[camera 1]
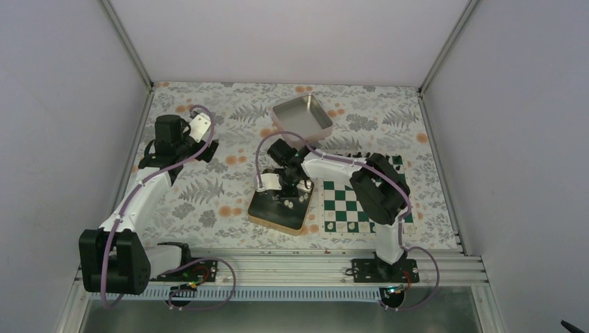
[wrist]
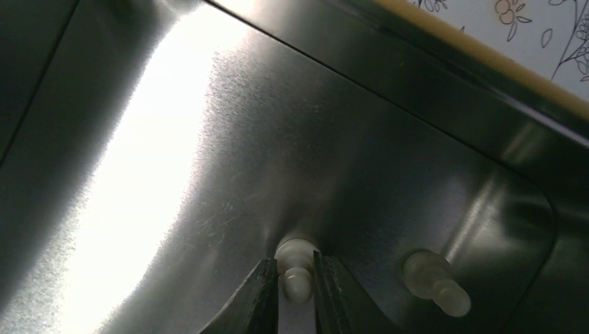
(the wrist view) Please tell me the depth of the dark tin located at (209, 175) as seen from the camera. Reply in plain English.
By my estimate, the dark tin located at (209, 175) is 4.0 inches from the camera.
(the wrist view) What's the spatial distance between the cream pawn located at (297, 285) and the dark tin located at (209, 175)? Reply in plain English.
The straight-line distance between the cream pawn located at (297, 285) and the dark tin located at (209, 175) is 1.8 inches.
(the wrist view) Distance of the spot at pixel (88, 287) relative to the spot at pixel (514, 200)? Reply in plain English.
Between the spot at pixel (514, 200) and the spot at pixel (88, 287), the distance is 6.0 inches.
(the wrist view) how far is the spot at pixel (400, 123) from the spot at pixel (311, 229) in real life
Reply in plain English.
In the real scene, the spot at pixel (311, 229) and the spot at pixel (400, 123) are separated by 1.8 inches, point to point.
